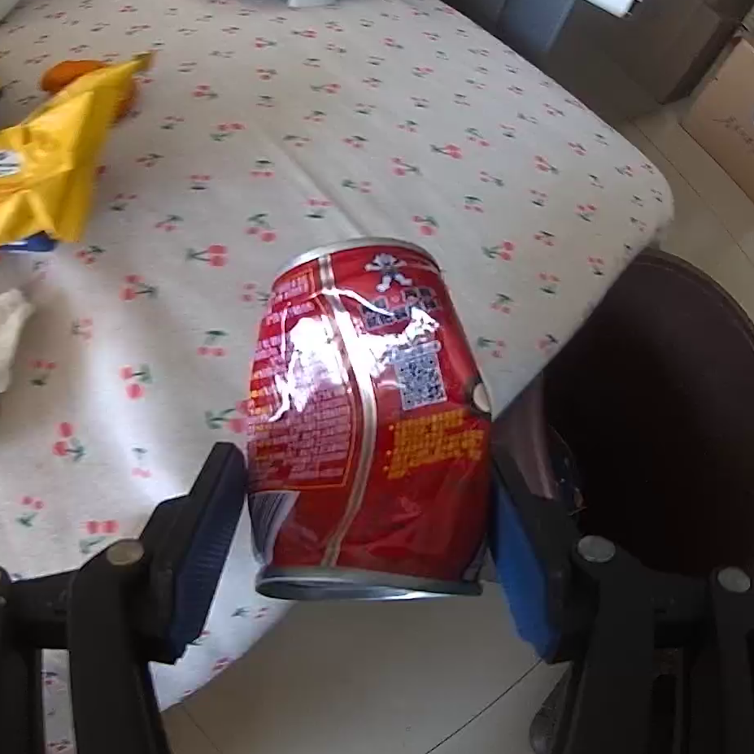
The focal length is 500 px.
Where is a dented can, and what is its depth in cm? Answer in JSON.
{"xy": [368, 410], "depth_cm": 9.6}
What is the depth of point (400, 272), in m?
0.10
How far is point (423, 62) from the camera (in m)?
0.33
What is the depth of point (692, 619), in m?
0.06
